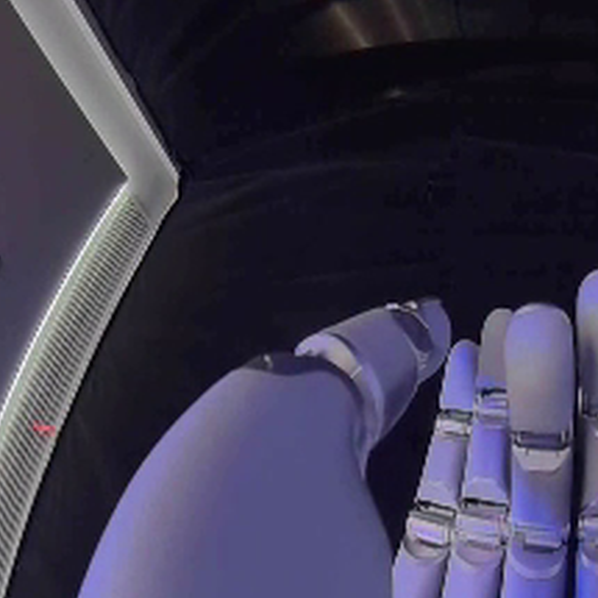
Work out how far pixel x=62, y=120 is from the camera's viewpoint. Use inches.
Roughly 55.2 inches from the viewpoint.
Pixel x=173, y=93 nearer to the lens than pixel x=332, y=276? (yes/no)
No.
So how far away from us is pixel x=162, y=332 in this picture, in inches?
It's roughly 45.4 inches from the lens.
Which is farther from the spot the photo was taken from, pixel x=315, y=176 or pixel x=329, y=248?
Pixel x=315, y=176 is the farther one.
If I drew a straight line from pixel x=173, y=93 to pixel x=62, y=120, how long would it be, in inches?
Around 18.2 inches.
